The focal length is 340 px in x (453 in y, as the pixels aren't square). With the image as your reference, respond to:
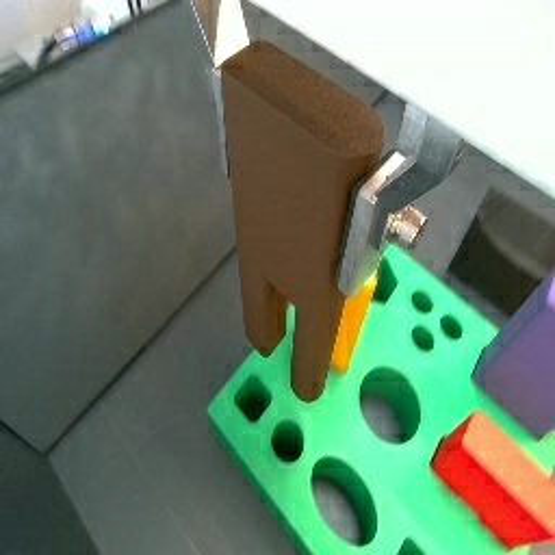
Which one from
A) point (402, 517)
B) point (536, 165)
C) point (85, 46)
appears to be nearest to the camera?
point (536, 165)

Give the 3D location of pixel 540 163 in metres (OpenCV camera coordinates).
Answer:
(0.051, -0.017, 0.064)

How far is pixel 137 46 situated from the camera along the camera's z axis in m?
0.35

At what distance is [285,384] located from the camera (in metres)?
0.30

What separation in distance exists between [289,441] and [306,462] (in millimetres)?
45

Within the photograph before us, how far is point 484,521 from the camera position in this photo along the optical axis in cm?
24.5

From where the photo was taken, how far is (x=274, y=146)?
0.12 m

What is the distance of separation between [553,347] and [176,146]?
0.36m

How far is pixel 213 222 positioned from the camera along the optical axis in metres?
0.40

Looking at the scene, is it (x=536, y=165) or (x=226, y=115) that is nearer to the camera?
(x=536, y=165)

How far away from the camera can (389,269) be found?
36.1 cm

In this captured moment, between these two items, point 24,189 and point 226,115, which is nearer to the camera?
point 226,115

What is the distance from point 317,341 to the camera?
0.18m

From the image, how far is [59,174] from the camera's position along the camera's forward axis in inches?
12.19

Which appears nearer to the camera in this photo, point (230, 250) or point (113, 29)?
point (113, 29)

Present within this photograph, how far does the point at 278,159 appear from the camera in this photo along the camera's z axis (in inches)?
4.98

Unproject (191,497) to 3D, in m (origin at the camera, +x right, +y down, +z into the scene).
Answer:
(-0.070, 0.145, 0.299)

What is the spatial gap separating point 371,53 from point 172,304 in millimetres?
330

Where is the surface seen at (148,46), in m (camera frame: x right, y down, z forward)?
(-0.129, -0.184, 0.354)

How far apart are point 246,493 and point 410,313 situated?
0.657 feet

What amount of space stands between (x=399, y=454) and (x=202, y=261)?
25.2 cm

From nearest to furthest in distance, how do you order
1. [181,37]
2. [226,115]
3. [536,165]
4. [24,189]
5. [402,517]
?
[536,165]
[226,115]
[402,517]
[24,189]
[181,37]

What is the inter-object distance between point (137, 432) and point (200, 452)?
6.3 cm
